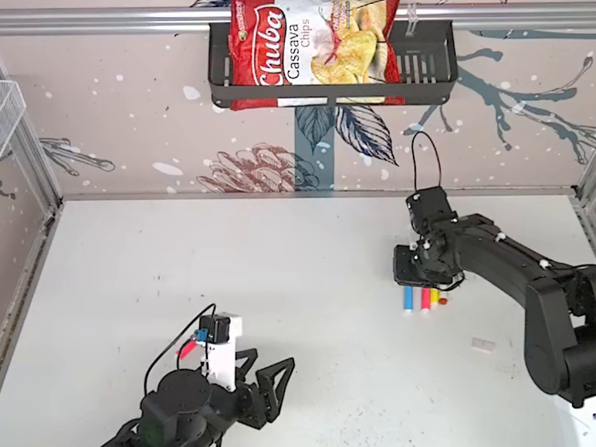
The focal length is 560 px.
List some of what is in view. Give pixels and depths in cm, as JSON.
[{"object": "red cassava chips bag", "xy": [291, 52], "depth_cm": 89.6}]
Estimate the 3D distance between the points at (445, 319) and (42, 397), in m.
0.71
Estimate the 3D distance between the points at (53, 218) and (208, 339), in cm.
75.7
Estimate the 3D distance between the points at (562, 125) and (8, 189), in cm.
112.9
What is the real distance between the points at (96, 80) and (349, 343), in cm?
68.5
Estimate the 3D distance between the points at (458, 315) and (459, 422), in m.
0.20
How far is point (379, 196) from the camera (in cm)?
127.5
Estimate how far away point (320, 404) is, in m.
0.93
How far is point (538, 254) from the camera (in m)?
0.69
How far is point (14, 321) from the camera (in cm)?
109.2
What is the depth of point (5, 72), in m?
1.04
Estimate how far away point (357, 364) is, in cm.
98.2
